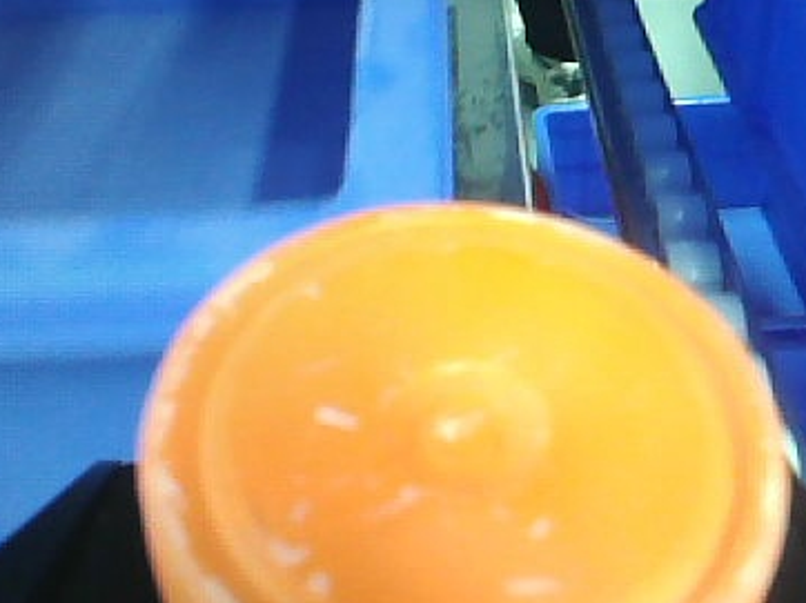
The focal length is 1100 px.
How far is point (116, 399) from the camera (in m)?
0.189
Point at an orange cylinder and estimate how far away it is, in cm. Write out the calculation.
Pixel: (468, 468)
Opposite edges: (141, 500), (791, 500)
Size in the image = 791 - 141 = 650 px
Actual size ≈ 4.7 cm
Distance from the camera = focal length * actual size / size in the image = 1100 * 4.7 / 650 = 8.0 cm
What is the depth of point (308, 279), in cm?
8.9
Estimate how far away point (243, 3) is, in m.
0.614
